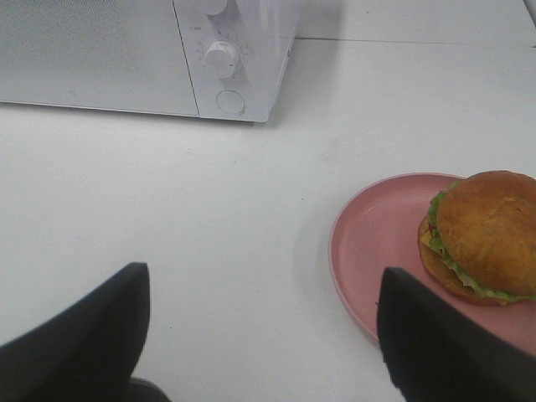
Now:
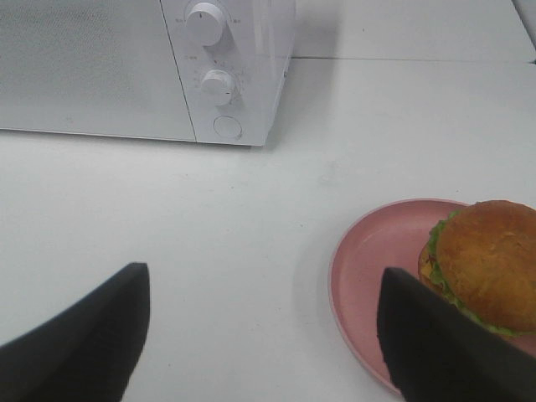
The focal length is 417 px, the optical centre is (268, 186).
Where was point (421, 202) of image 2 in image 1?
[422, 176]
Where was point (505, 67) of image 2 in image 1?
[507, 50]
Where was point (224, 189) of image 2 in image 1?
[227, 163]
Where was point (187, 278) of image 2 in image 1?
[189, 246]
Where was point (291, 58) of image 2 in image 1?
[295, 38]
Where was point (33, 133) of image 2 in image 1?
[36, 107]
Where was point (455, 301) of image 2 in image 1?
[453, 267]
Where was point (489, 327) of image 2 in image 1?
[487, 292]
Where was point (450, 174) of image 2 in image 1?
[451, 151]
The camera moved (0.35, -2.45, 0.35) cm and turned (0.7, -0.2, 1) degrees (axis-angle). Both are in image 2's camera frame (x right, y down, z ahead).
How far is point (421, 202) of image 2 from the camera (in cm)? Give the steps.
Match in image 1: (422, 176)
Lens distortion: small
Corrected for the turn = (422, 176) rotated by (-0.7, 0.2, -1) degrees = (423, 178)
Shift in y = 178 - 202 = -24 px
Pixels from centre = 178 - 186 = -8 px
Depth = (focal length · move down - pixels from centre · move ahead) / shift = (417 · (-2.45) - (-8) · 0.35) / (-24) = (-1021.65 - (-2.8)) / (-24) = -1018.85 / (-24) = 42.5 cm
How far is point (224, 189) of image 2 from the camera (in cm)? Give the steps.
Match in image 1: (227, 163)
Lens distortion: small
Corrected for the turn = (227, 163) rotated by (-0.7, 0.2, -1) degrees = (228, 169)
Shift in y = 169 - 189 = -20 px
Pixels from centre = 169 - 186 = -17 px
Depth = (focal length · move down - pixels from centre · move ahead) / shift = (417 · (-2.45) - (-17) · 0.35) / (-20) = (-1021.65 - (-5.95)) / (-20) = -1015.7 / (-20) = 50.8 cm
